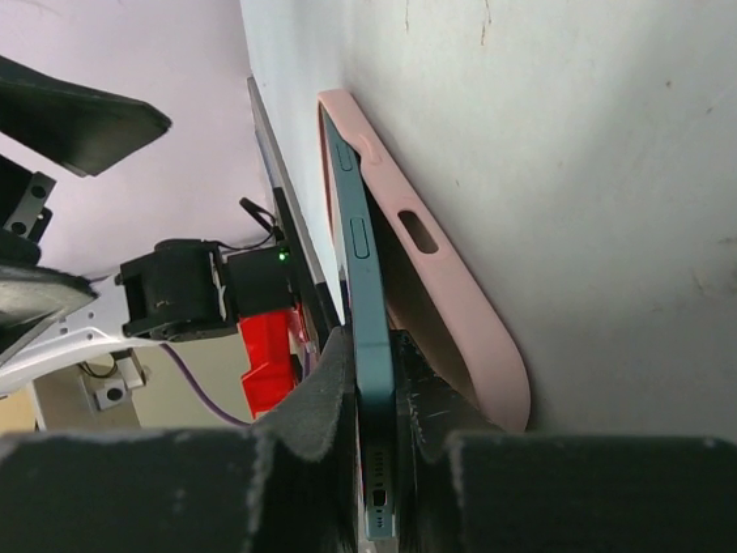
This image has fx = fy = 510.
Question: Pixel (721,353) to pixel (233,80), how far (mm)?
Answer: 692mm

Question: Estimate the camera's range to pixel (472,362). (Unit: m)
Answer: 0.109m

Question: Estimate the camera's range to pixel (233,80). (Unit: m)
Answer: 0.663m

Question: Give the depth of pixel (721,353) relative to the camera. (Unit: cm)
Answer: 6.4cm

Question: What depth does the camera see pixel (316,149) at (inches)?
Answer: 11.9in

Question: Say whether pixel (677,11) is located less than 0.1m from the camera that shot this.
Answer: yes

